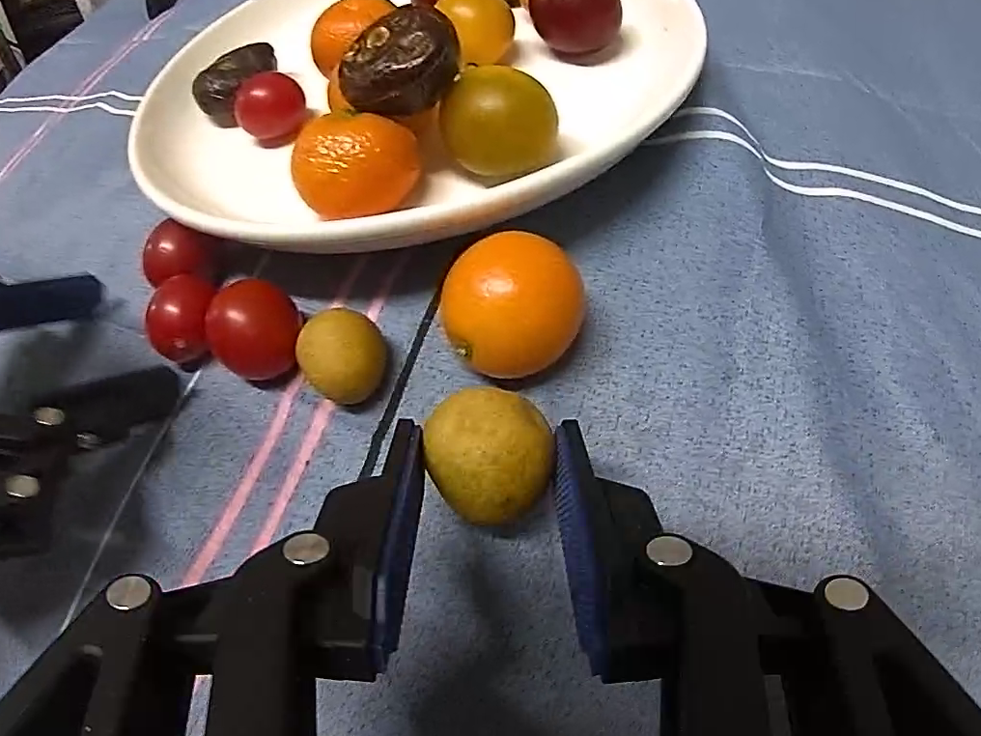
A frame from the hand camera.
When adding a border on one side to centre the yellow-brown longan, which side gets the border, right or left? left
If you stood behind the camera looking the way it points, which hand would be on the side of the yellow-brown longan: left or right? left
